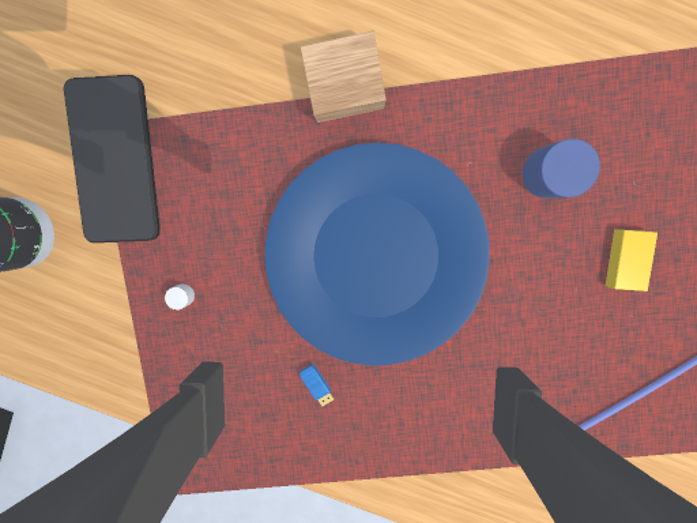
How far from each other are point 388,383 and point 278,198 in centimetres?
21.2

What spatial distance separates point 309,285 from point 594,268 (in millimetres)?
269

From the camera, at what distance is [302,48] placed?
32.4 centimetres

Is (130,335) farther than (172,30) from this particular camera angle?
Yes

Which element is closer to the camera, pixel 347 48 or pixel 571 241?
pixel 347 48

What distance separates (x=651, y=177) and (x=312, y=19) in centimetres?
33.8

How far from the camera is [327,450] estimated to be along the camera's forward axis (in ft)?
1.328

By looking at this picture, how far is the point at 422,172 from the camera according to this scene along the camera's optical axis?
352 mm

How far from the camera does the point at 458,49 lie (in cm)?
35.0

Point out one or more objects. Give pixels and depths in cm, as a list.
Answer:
- plug [316,384]: 38.6 cm
- phone [112,158]: 36.3 cm
- plate [377,254]: 37.1 cm
- cylinder [561,169]: 32.1 cm
- cap [179,296]: 37.2 cm
- block [343,76]: 32.6 cm

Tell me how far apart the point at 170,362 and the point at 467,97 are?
38.3cm

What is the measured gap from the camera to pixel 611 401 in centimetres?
38.8

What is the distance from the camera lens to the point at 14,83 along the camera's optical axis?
0.367m

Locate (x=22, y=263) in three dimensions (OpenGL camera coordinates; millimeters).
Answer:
(-301, -2, -364)

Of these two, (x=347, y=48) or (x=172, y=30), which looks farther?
(x=172, y=30)

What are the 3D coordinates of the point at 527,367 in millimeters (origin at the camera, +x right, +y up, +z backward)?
(176, -104, -386)

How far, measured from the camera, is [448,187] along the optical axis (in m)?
0.352

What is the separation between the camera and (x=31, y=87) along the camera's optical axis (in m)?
0.367
